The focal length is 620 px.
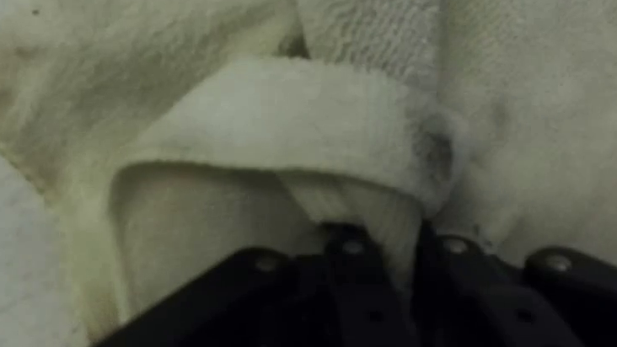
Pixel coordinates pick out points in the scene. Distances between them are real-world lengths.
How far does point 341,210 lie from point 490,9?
0.215 ft

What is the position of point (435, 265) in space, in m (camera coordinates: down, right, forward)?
(0.018, 0.025, 0.126)

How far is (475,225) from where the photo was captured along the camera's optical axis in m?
0.172

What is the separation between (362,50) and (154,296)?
0.264 ft

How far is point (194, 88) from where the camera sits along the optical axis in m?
0.153

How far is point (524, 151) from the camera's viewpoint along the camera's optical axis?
177mm

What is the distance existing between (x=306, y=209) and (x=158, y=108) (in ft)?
0.149

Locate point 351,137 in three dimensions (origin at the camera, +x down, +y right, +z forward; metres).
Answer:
(-0.008, 0.009, 0.136)

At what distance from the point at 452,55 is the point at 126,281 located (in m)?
0.103

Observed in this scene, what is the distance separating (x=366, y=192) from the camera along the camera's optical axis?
5.52 inches

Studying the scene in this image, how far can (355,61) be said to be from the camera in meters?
0.141

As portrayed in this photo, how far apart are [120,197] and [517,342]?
99 millimetres

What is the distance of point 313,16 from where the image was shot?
0.140m

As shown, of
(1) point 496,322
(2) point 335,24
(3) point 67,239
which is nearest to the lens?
(1) point 496,322

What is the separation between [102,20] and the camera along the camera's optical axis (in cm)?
14.5

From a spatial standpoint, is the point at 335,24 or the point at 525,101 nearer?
the point at 335,24

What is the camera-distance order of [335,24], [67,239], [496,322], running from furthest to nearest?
[67,239], [335,24], [496,322]

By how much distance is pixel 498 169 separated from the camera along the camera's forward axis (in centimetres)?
17.5

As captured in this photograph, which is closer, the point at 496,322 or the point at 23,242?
the point at 496,322

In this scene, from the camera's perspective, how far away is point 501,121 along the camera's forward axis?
6.82 inches

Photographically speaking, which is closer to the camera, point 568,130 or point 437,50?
point 437,50

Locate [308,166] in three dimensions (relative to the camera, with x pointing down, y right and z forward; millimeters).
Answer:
(-2, 0, 135)
